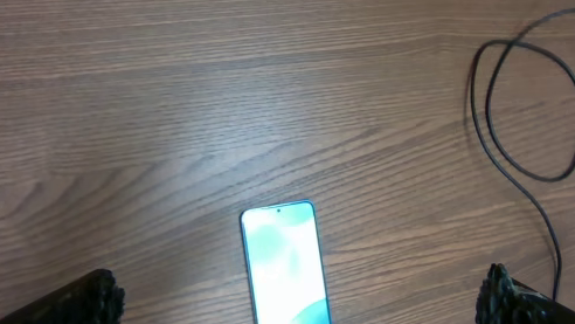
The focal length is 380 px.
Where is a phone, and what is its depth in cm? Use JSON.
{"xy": [278, 227], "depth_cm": 37.8}
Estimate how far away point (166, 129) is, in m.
0.363
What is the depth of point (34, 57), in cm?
33.5
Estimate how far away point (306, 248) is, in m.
0.386
